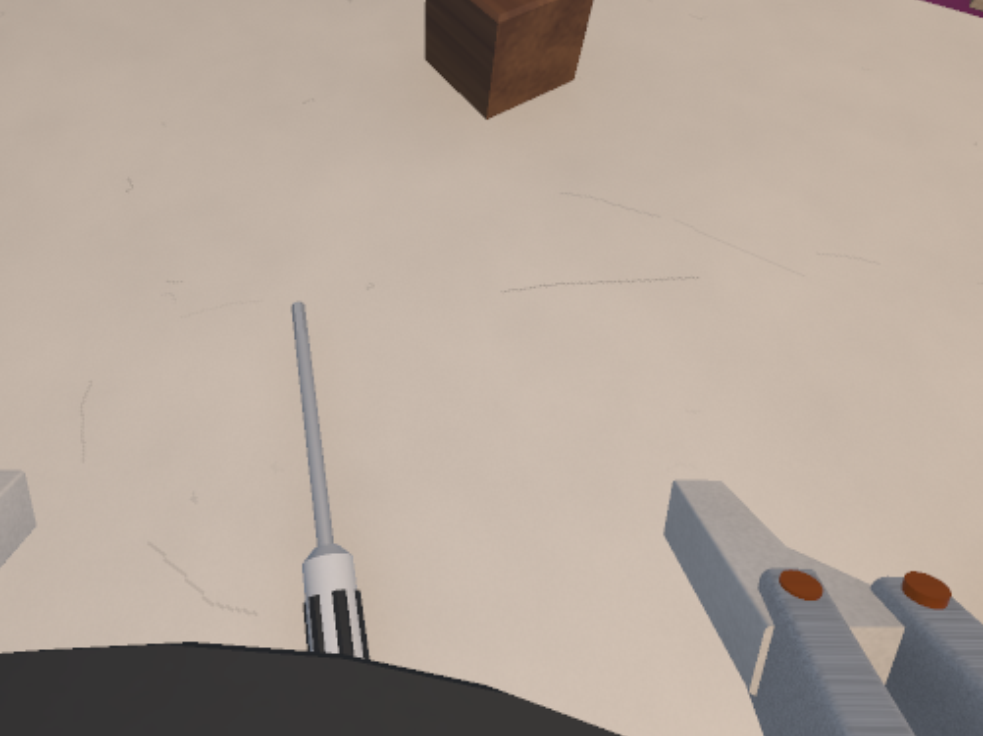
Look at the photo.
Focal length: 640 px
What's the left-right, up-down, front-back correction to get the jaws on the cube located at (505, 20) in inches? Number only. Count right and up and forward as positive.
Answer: [1.4, 3.2, 4.8]
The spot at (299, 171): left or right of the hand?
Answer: left
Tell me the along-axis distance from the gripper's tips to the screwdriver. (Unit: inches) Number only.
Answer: 0.8
